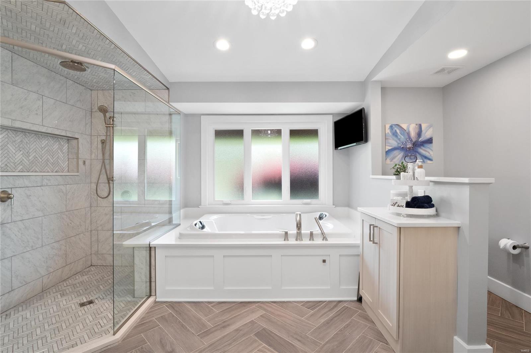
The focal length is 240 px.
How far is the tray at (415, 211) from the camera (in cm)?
183.3
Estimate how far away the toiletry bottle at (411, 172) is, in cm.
182.8
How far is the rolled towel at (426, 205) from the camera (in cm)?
178.2
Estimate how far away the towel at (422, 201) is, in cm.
177.2
